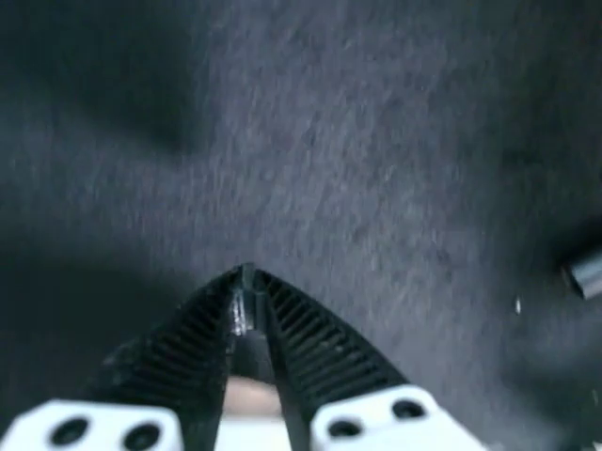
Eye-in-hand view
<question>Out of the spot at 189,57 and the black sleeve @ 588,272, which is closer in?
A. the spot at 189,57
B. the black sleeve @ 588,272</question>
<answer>A.</answer>
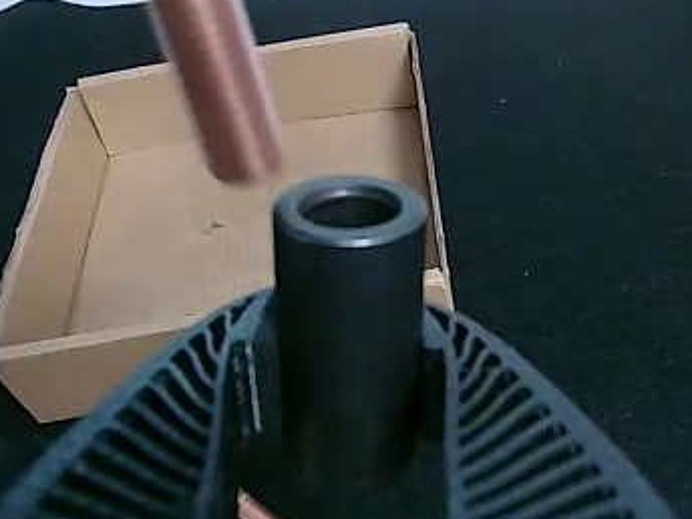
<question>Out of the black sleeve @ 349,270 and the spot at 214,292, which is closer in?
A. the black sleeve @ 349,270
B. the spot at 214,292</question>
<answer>A.</answer>
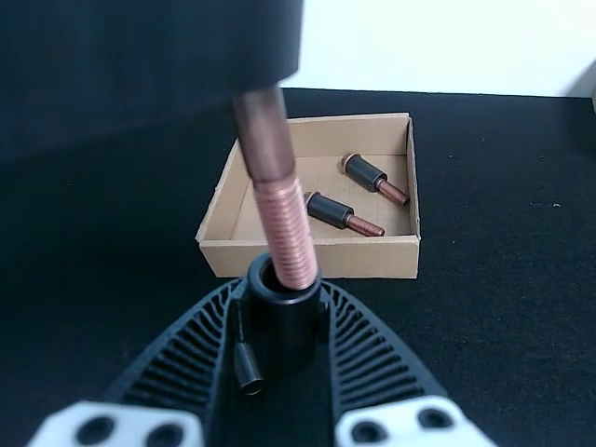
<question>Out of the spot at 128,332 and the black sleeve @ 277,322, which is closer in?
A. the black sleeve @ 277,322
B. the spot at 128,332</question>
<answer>A.</answer>
